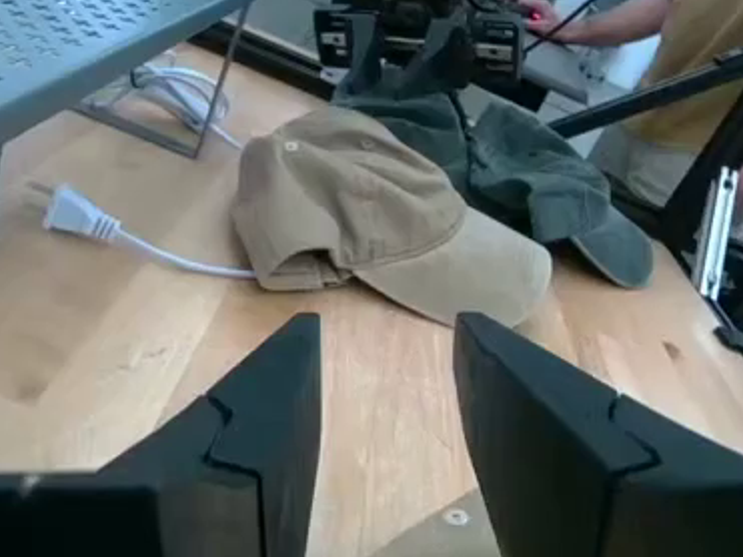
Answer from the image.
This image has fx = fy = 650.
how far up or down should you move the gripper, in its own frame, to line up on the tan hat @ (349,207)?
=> Go 67 mm down.
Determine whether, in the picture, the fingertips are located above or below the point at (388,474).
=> The fingertips appear above the point at (388,474) in the picture.
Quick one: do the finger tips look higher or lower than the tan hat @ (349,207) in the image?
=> In the image, the finger tips appear lower than the tan hat @ (349,207).
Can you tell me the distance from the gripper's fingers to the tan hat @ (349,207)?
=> The tan hat @ (349,207) is 273 mm away.
